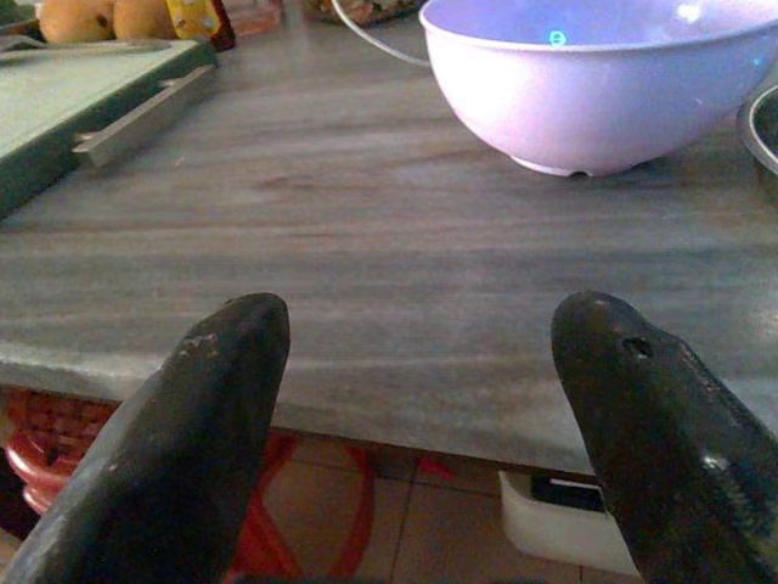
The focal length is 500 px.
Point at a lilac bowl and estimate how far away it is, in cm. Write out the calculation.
Pixel: (582, 85)
Edges: (440, 88), (754, 88)
Apparent size = 754 - 440 = 314 px
Physical size ≈ 10.6 cm
Depth = focal length * physical size / apparent size = 500 * 10.6 / 314 = 16.9 cm
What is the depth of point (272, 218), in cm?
21.4
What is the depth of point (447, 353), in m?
0.149
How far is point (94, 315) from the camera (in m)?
0.180
